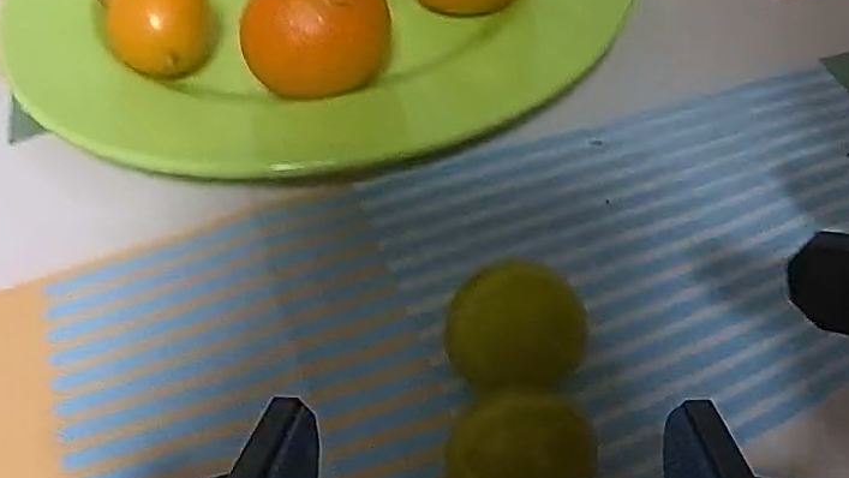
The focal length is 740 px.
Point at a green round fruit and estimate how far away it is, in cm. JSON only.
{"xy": [522, 453], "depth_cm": 12.4}
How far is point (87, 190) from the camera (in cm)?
18.1
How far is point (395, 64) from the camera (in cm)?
21.3
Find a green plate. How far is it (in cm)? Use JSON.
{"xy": [455, 79], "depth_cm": 19.9}
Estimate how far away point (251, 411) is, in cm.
14.8
